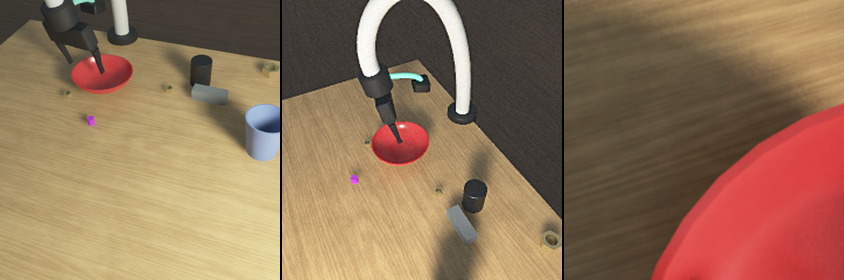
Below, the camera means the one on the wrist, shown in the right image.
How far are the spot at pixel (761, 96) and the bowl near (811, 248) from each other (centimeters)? Straight line: 5.6 centimetres.
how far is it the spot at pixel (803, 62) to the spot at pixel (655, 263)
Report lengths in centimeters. Just about 8.6 centimetres.
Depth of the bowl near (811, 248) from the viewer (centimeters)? Somewhere near 15.3 centimetres.
